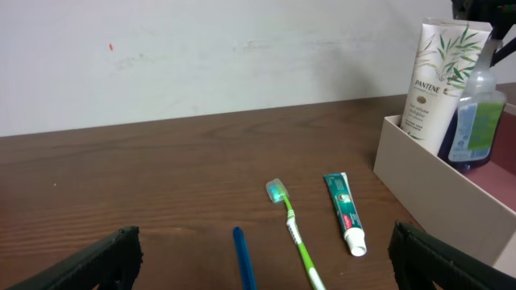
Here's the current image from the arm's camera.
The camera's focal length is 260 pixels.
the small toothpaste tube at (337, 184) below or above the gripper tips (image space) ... Above.
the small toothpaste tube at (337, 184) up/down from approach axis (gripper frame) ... Down: 13.2 centimeters.
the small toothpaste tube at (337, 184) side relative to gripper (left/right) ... Right.
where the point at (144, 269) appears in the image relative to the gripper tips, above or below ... Below.
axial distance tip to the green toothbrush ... 22.8 centimeters.
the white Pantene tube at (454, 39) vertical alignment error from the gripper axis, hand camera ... Up: 5.4 centimeters.
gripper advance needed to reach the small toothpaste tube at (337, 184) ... 22.6 centimeters.
